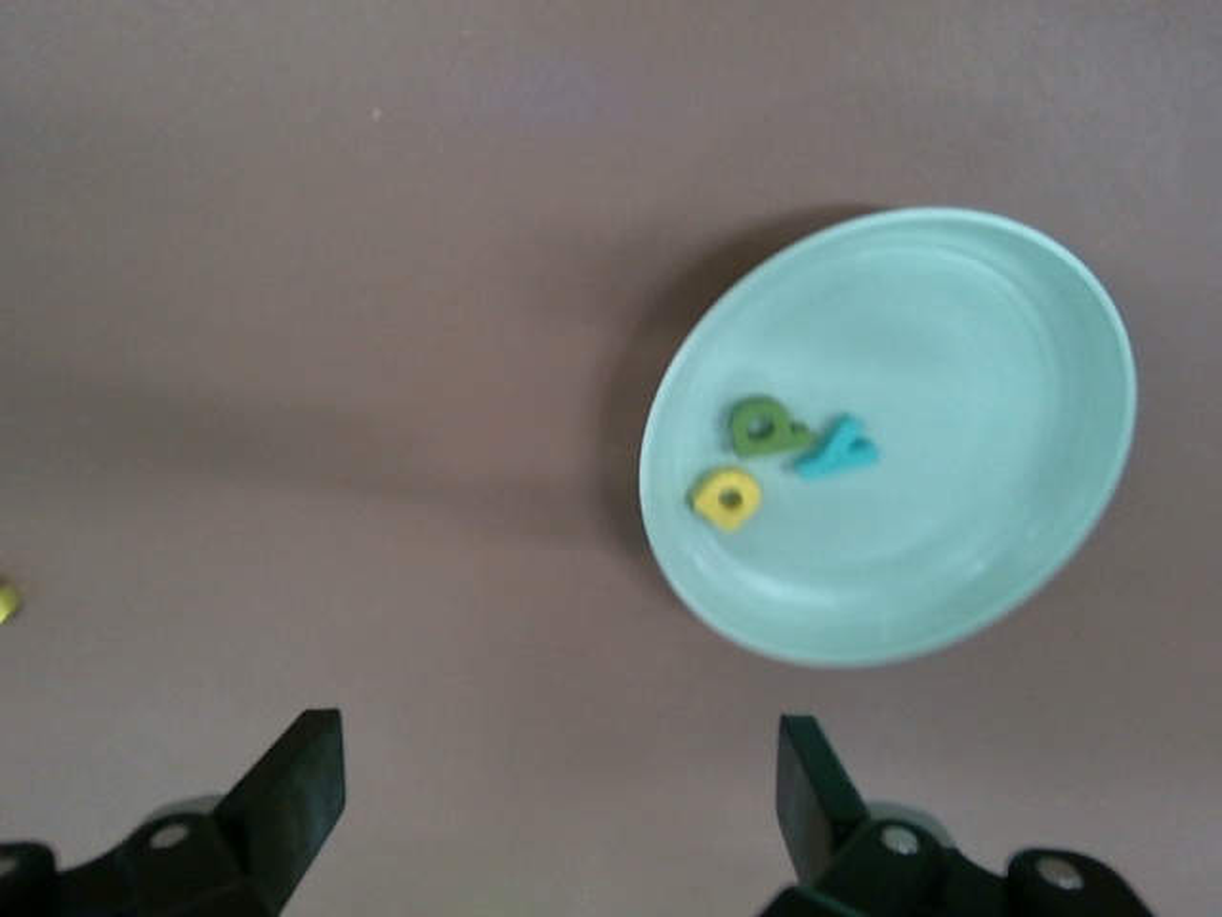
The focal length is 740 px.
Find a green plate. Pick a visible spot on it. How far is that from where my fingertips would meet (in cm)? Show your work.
Where the fingertips would meet: pixel (567, 730), depth ≈ 16.4 cm
Green plate: pixel (951, 329), depth ≈ 29.1 cm
Forward = object depth − fingertip depth = 29.1 − 16.4 = 12.7 cm
Right of the fingertips ≈ 14.4 cm
Down from the fingertips ≈ -11.2 cm
Total distance = √(forward² + right² + down²) = √(12.7² + 14.4² + (-11.2)²) = 22.2 cm
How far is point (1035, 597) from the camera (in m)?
0.36
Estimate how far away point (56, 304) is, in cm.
26.6
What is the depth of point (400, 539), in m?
0.32
